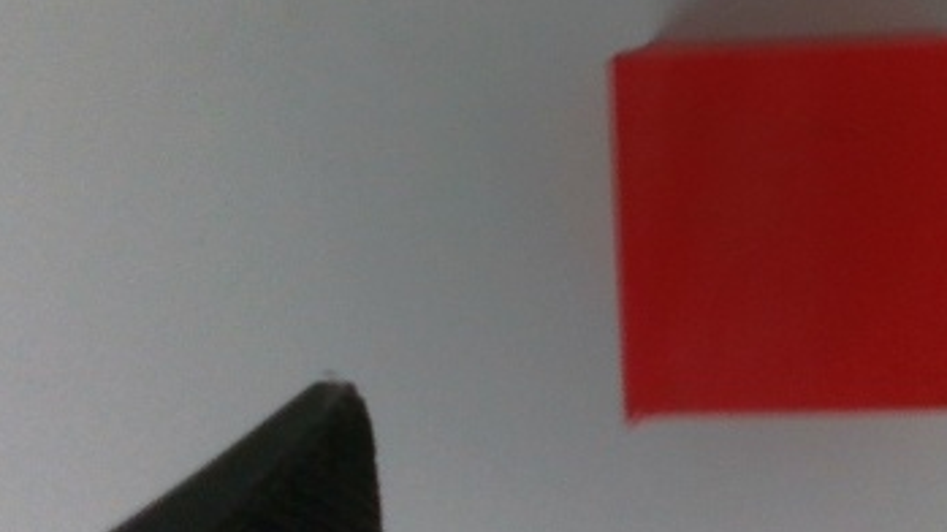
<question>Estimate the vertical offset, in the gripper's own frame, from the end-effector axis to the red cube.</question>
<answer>Up by 0.6 cm.</answer>
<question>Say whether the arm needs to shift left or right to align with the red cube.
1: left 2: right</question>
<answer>2: right</answer>
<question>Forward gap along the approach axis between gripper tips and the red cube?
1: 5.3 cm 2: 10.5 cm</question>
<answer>1: 5.3 cm</answer>
